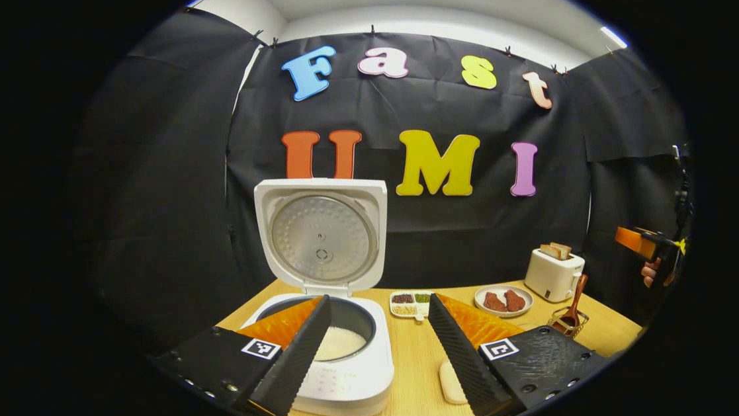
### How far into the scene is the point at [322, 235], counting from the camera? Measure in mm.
347mm

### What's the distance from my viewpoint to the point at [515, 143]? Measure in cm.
71.4cm

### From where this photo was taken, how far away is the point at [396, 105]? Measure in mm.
724mm

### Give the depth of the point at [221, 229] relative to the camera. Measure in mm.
705mm

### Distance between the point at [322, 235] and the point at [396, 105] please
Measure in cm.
65.1cm

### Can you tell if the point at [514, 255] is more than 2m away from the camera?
no

